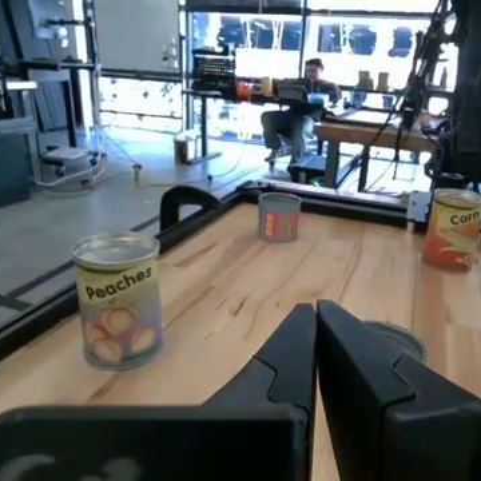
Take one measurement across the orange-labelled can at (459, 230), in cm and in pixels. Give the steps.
True size ≈ 6.6 cm
Opposite edges: (429, 224), (480, 234)
Size in pixels = √((480 − 429)² + (234 − 224)²) = 52 px
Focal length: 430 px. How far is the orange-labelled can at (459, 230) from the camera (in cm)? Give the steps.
Distance = focal length × true size ÷ size in pixels = 430 × 6.6 ÷ 52 = 54.6 cm
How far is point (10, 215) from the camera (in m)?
3.049
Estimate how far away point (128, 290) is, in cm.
33.9
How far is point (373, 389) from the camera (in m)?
0.064
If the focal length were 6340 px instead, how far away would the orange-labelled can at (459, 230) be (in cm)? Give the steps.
Distance = focal length × true size ÷ size in pixels = 6340 × 6.6 ÷ 52 = 804.7 cm
